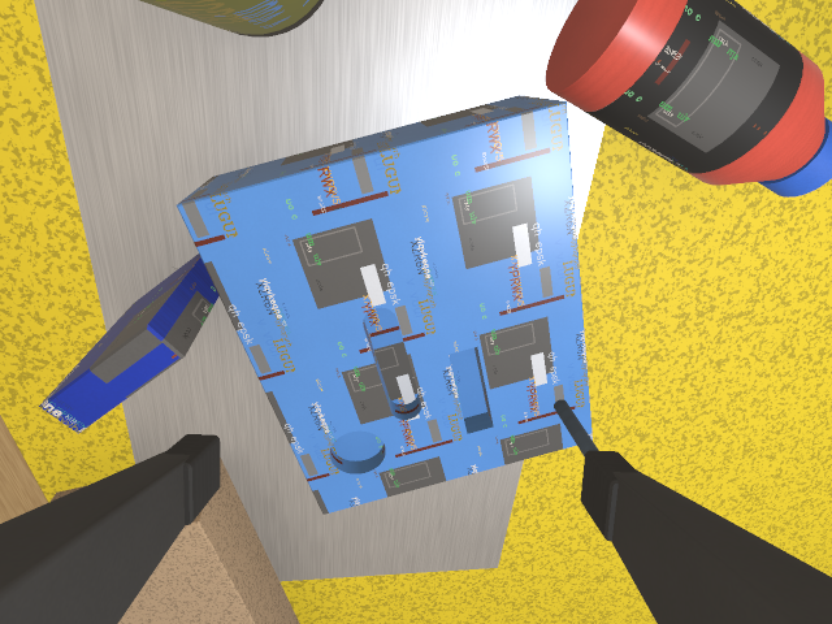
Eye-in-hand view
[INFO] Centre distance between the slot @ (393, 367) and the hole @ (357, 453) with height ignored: 0.045 metres
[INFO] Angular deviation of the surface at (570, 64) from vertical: 0 degrees
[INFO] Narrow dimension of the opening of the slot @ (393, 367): 0.013 metres
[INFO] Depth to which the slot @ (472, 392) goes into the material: 0.010 metres
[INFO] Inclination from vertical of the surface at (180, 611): 90 degrees
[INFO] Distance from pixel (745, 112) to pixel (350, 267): 0.141 metres
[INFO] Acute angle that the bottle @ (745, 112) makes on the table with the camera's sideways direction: 26 degrees
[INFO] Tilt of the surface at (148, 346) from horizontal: 0 degrees
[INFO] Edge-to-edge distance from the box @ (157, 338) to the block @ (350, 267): 0.007 metres
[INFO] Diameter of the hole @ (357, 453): 0.024 metres
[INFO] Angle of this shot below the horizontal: 63 degrees
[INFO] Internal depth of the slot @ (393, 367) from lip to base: 0.010 metres
